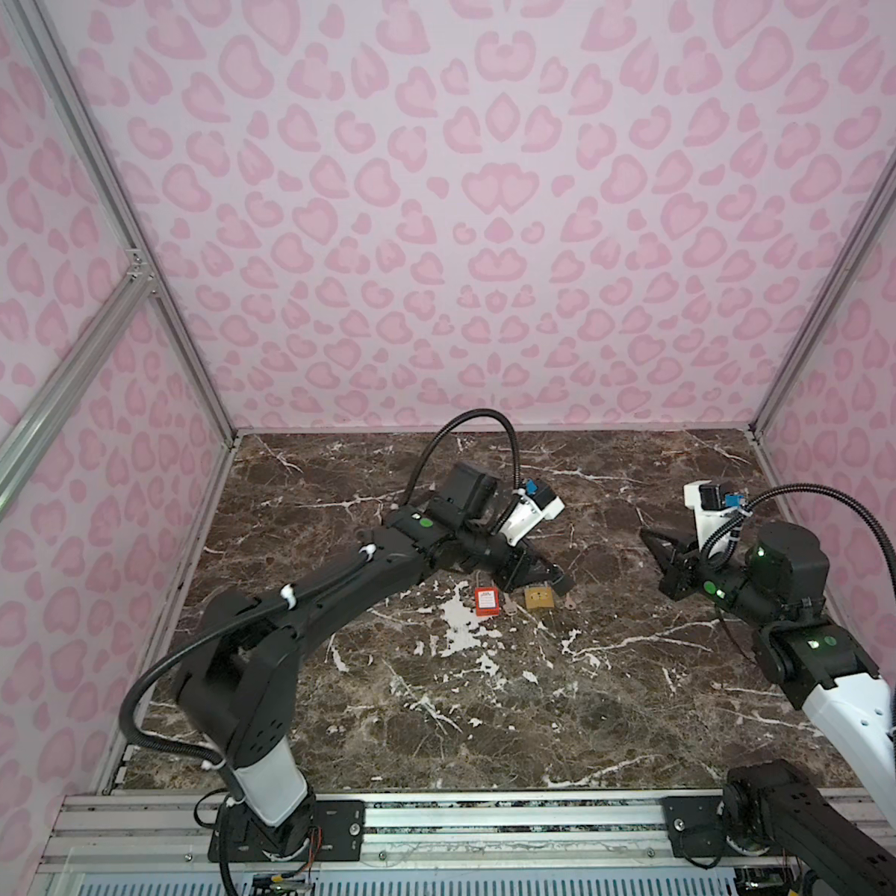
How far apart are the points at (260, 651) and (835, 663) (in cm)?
52.6
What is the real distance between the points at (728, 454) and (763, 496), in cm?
61.0
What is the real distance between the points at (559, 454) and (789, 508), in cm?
48.5
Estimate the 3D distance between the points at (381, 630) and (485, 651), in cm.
17.7
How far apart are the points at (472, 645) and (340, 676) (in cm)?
21.6
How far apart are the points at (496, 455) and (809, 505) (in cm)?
63.3
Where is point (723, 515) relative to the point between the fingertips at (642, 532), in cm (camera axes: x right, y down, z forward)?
5.7, -3.0, -11.5
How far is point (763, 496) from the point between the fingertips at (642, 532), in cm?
17.2
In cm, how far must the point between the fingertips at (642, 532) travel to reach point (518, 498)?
18.4
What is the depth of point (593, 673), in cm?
88.9
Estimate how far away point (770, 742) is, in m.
0.820
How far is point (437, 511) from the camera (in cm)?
68.0
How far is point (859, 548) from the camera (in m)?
0.986
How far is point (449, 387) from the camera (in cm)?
118.0
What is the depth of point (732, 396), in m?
1.214
